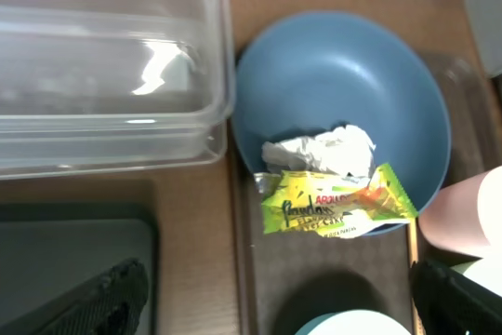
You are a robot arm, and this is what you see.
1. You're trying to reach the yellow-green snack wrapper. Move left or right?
right
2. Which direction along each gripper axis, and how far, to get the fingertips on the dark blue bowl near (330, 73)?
right: 53 mm, up: 23 mm, forward: 248 mm
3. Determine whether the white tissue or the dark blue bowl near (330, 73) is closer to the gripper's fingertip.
the white tissue
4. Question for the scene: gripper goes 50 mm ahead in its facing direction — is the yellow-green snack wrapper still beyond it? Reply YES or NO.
YES
